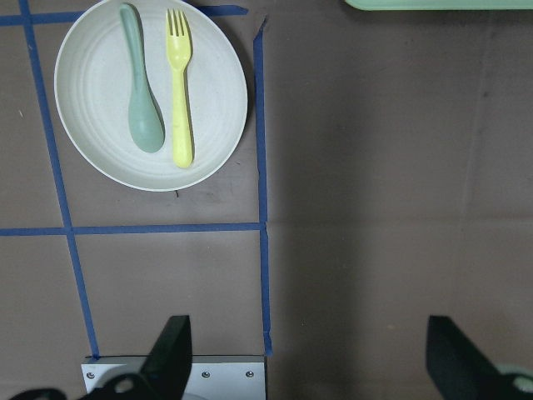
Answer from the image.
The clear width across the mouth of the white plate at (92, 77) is 0.199m.
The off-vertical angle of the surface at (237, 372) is 90°.
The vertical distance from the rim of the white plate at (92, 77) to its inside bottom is 0.022m.
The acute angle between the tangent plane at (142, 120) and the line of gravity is 77°.
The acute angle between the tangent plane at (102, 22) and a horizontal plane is 40°.
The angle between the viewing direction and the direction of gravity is 18°.
